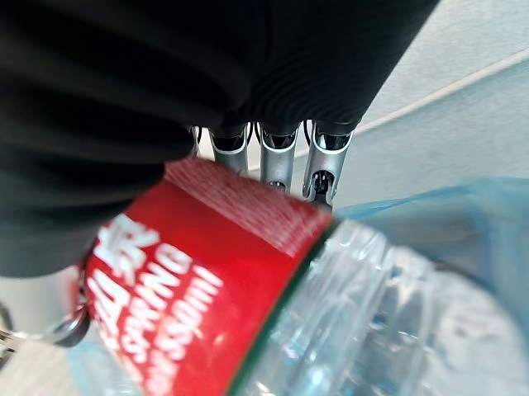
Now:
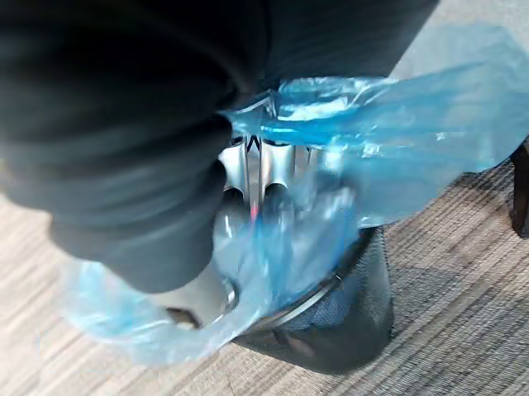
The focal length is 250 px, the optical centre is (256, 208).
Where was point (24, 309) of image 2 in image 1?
out of view
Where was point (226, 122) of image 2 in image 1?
on the gripper
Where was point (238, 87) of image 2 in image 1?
on the gripper
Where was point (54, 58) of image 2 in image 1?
on the gripper
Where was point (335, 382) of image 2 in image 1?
out of view
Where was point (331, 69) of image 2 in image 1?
on the gripper
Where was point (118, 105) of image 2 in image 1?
on the gripper
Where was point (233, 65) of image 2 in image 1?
on the gripper
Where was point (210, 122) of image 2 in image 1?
on the gripper
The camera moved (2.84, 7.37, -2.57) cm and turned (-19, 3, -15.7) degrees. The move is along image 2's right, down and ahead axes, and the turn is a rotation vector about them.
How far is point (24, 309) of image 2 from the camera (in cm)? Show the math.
Same point in image 1: out of view, so can't triangulate
Estimated depth ~ 76.4 cm
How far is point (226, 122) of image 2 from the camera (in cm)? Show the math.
Same point in image 1: it moves with the camera, so can't triangulate
Estimated depth ~ 5.9 cm
